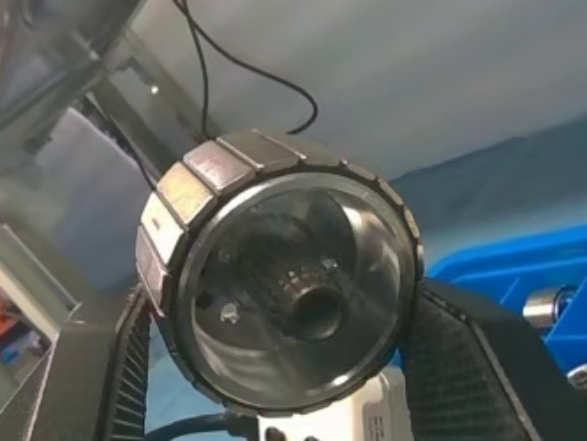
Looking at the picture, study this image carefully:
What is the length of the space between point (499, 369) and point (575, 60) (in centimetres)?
65.2

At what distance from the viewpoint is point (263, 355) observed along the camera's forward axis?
97mm

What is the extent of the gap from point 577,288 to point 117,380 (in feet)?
1.269

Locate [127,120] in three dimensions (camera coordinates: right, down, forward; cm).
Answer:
(-26.4, -15.8, 108.6)

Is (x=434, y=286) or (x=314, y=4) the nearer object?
(x=434, y=286)

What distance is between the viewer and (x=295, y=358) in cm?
9.8

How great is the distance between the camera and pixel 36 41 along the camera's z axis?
66.2 centimetres

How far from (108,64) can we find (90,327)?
0.901 metres

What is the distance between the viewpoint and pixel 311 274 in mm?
94

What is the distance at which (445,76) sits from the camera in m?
0.766

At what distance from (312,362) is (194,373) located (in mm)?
17

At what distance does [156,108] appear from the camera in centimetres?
107.1

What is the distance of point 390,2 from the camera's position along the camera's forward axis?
73.5 centimetres

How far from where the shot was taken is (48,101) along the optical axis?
2.873 feet

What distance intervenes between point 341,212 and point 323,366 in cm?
2.2

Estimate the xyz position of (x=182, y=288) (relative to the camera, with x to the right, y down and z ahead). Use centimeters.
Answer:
(-1.4, 0.9, 8.9)

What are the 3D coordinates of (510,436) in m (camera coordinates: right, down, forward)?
(0.021, 0.021, 0.071)

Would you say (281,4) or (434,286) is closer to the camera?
(434,286)

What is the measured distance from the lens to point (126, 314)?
0.285 feet
